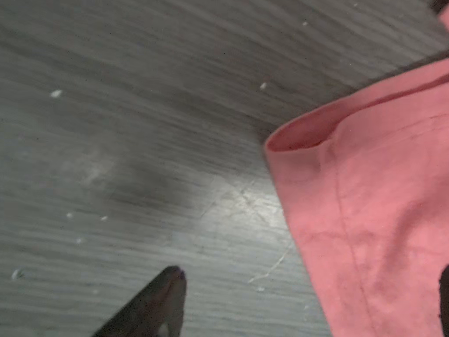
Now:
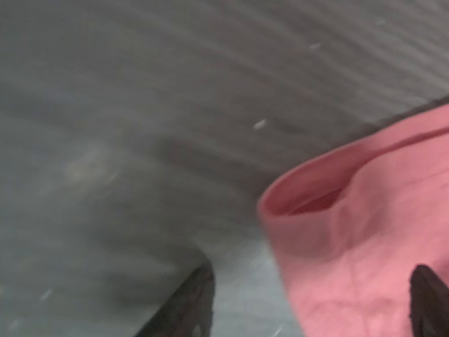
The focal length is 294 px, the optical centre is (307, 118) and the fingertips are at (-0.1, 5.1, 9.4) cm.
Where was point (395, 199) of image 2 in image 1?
[374, 148]
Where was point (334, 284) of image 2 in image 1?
[326, 218]
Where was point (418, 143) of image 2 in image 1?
[390, 101]
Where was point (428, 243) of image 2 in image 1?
[403, 186]
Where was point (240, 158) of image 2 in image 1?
[249, 112]
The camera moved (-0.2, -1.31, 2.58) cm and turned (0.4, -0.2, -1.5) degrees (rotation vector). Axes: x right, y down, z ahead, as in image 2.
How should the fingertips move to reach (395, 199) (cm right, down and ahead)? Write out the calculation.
Same point in image 1: (374, 148)
Lens distortion: small
Corrected for the turn = (374, 148) rotated by (-0.4, 0.2, 1.5) degrees = (374, 152)
Parallax in y = 152 − 199 = -47 px
Pixels from centre = 152 − 118 = 34 px
Depth = (focal length × move down − pixels from centre × move ahead) ÷ parallax = (294 × (-1.31) − 34 × 2.58) ÷ (-47) = (-385.14 − 87.72) ÷ (-47) = -472.86 ÷ (-47) = 10.1 cm
Right of the camera ≈ 3.0 cm
Down from the camera ≈ 2.6 cm
From the fingertips = (right, down, depth) − fingertips = (3.0, 2.6, 10.1) − (-0.1, 5.1, 9.4) = (3.1, -2.5, 0.7) cm
Is that point where the fingertips would close? no
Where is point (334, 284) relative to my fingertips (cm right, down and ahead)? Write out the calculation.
Same point in image 1: (326, 218)
Lens distortion: small
Corrected for the turn = (326, 218) rotated by (-0.4, 0.2, 1.5) degrees = (324, 221)
Parallax in y = 221 − 284 = -63 px
Pixels from centre = 221 − 118 = 103 px
Depth = (focal length × move down − pixels from centre × move ahead) ÷ parallax = (294 × (-1.31) − 103 × 2.58) ÷ (-63) = (-385.14 − 265.74) ÷ (-63) = -650.88 ÷ (-63) = 10.3 cm
Right of the camera ≈ 0.9 cm
Down from the camera ≈ 5.5 cm
From the fingertips = (right, down, depth) − fingertips = (0.9, 5.5, 10.3) − (-0.1, 5.1, 9.4) = (1.0, 0.4, 0.9) cm
Is that point where the fingertips would close? maybe
